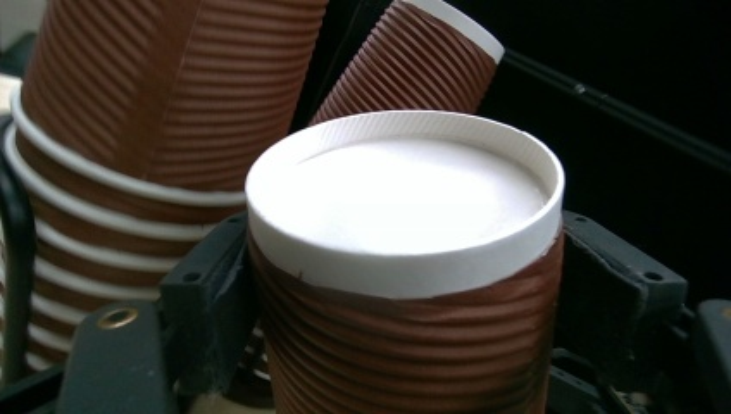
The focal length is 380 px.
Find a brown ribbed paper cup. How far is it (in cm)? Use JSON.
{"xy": [440, 297], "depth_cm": 5.9}
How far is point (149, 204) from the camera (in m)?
0.115
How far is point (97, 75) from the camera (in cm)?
10.1
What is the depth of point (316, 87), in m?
1.478
